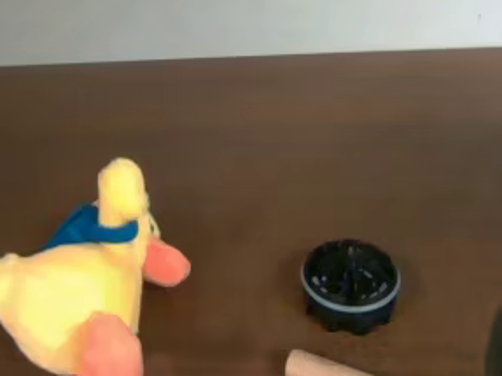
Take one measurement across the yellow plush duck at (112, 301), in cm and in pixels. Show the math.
Actual size ≈ 10.3 cm
Opposite edges: (21, 350), (188, 262)
Size in the image = √((188 - 21)² + (350 - 262)²) = 189 px
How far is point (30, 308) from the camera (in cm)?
26.6
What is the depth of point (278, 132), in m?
0.49
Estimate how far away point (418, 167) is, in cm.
42.0
